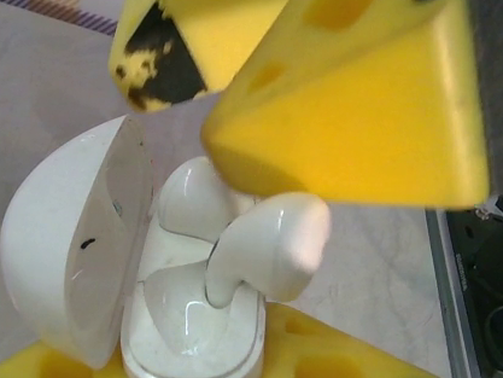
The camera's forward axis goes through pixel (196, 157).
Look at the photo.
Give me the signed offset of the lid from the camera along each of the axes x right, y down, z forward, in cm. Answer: -1.7, 1.0, 6.7
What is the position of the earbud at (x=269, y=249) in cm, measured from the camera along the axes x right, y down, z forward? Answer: 1.0, 1.2, 6.3
